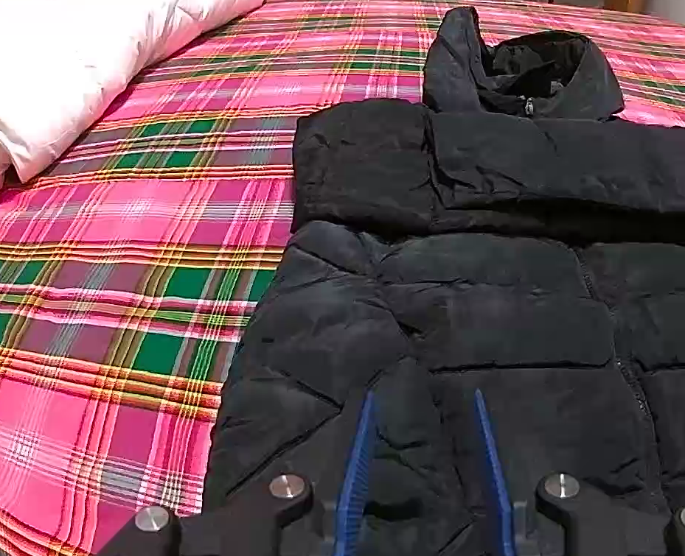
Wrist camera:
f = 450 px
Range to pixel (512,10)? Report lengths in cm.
96.4 cm
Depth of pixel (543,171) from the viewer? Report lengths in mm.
334 mm
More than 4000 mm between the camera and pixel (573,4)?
no
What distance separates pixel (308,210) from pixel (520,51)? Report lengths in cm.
44.8 cm
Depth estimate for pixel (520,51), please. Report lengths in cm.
56.9 cm
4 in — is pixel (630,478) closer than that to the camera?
no
